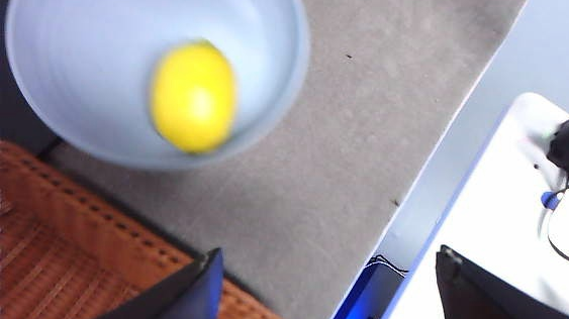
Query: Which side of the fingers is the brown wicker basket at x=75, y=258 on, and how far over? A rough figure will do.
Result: left 20 centimetres
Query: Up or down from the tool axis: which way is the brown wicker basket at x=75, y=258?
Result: down
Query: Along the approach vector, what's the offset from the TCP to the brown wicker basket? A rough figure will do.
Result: 20 centimetres
